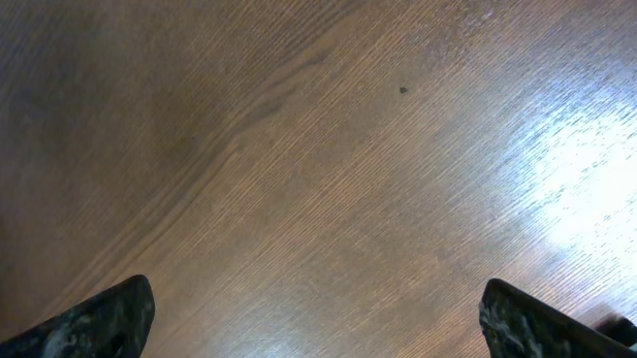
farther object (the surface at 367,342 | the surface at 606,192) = The surface at 367,342
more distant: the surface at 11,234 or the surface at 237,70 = The surface at 11,234
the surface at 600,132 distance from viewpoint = 24.4 cm
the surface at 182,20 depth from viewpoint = 25.5 cm
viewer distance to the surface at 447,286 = 28.3 cm
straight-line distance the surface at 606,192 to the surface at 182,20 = 35.0 cm
